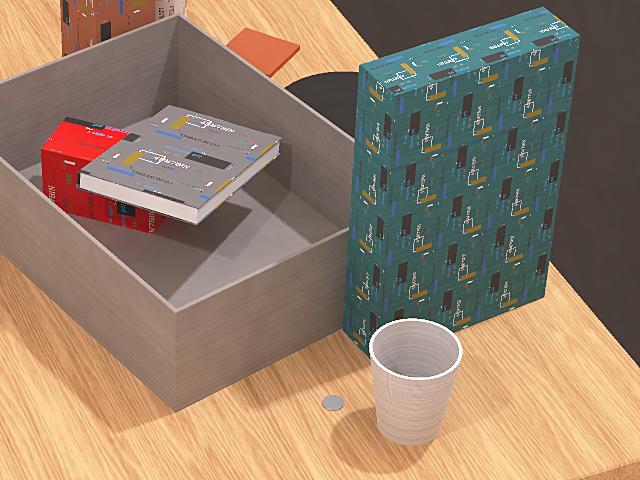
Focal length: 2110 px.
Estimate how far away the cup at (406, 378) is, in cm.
194.0
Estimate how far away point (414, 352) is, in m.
1.93
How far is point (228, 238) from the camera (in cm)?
214.0
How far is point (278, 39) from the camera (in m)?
2.43
